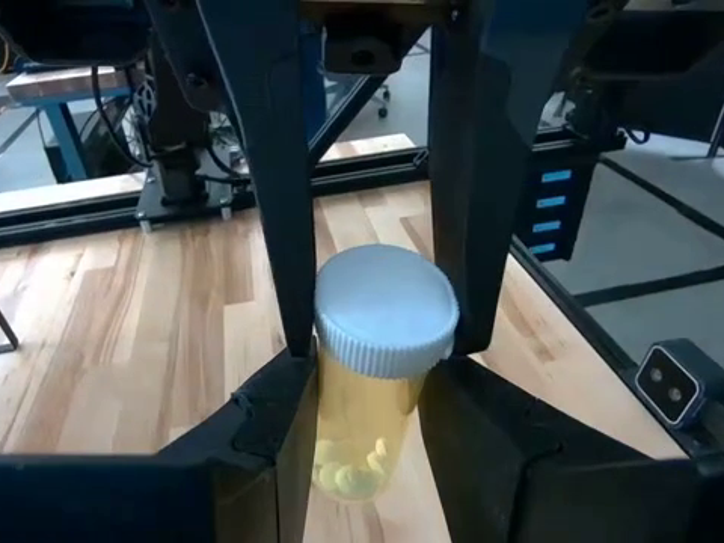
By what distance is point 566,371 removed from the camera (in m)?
0.40

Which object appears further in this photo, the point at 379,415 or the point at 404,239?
the point at 404,239

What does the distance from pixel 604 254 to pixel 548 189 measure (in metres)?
1.42

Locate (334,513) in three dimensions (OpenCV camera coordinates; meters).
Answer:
(-0.018, 0.157, 0.315)

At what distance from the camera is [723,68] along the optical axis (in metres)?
2.46

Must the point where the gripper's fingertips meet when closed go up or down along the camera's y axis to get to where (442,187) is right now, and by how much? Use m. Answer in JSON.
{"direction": "up", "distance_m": 0.038}

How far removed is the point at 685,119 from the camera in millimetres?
2705

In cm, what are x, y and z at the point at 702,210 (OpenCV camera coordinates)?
(146.6, -26.4, 219.3)

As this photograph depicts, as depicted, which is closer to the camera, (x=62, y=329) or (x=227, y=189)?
(x=62, y=329)

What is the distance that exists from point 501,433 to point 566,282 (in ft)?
6.25

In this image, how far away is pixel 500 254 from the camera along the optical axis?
96 mm

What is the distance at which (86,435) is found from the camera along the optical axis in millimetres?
369

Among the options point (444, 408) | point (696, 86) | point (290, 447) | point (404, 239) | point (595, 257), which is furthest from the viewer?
point (696, 86)

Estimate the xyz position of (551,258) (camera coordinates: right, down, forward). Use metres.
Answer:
(0.303, -0.020, 0.806)

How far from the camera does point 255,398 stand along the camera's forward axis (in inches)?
2.85

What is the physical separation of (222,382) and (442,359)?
35.4cm

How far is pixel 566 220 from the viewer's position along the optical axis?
0.77 metres

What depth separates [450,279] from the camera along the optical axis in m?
0.10

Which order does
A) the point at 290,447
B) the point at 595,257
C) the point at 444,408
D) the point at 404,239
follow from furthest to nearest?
the point at 595,257 → the point at 404,239 → the point at 444,408 → the point at 290,447

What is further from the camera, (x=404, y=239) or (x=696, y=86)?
(x=696, y=86)

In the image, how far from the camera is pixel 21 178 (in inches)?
107.71

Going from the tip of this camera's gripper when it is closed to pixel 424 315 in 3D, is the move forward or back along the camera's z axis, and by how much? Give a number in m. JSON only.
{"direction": "back", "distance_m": 0.021}

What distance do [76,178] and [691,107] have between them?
9.645ft

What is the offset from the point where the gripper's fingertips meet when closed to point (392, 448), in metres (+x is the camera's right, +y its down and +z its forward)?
(0.004, 0.019, -0.002)

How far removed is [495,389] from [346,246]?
1.616ft

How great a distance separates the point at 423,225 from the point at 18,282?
48.0cm

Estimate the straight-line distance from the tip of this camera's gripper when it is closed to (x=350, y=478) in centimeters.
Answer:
2.9
